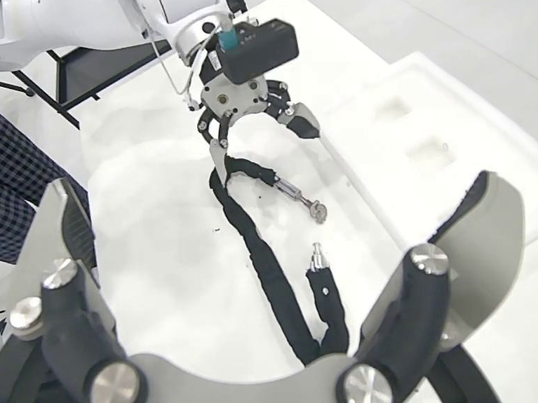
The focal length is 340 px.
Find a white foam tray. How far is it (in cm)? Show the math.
Position in the image: (412, 141)
Edge pixels: (377, 217), (509, 120)
Size in the image = √((509 − 377)² + (217 − 120)²) = 164 px
Actual size ≈ 21.2 cm
Distance from the camera = focal length × actual size / size in the image = 340 × 21.2 / 164 = 44.0 cm
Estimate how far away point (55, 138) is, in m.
1.753
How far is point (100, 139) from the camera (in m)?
0.720
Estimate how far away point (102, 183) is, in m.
0.644
